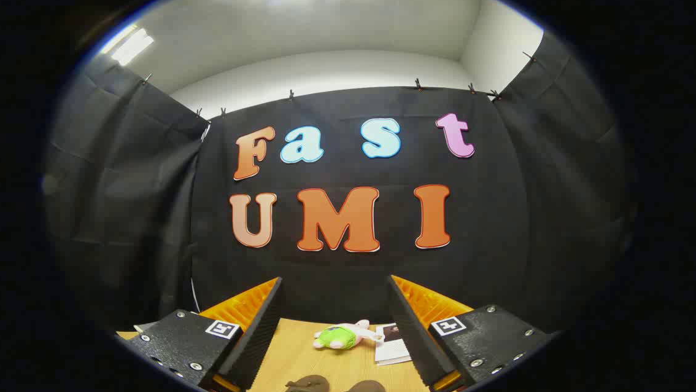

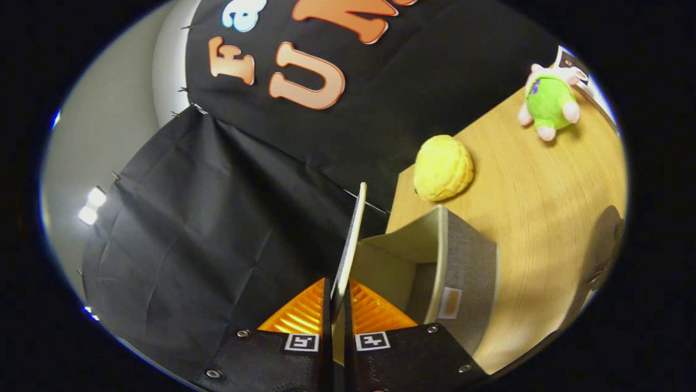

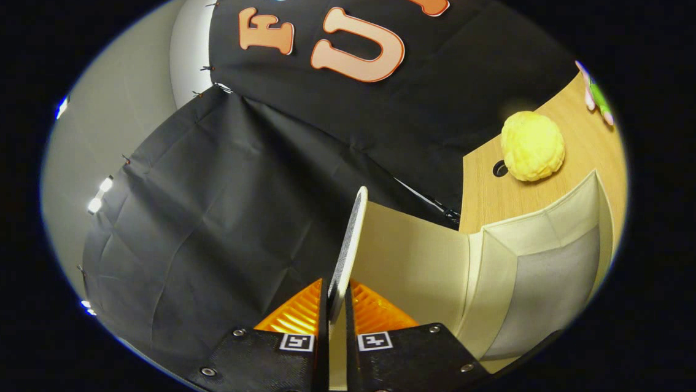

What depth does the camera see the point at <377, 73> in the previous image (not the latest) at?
59.1 cm.
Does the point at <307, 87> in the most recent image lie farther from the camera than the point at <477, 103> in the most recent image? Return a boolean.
True
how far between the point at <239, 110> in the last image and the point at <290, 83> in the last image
32.8 cm.
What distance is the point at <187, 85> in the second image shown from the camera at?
77.3 cm.
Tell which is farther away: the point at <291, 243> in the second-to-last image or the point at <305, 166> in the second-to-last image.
The point at <305, 166> in the second-to-last image.
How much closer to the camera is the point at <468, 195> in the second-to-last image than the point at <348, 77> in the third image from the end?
128.8 cm.
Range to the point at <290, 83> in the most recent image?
76.3 cm.
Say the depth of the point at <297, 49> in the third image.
58.5 cm.
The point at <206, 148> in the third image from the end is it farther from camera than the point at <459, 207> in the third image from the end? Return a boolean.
True
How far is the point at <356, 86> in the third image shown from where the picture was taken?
69.7 cm.
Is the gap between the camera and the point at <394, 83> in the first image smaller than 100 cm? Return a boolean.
False
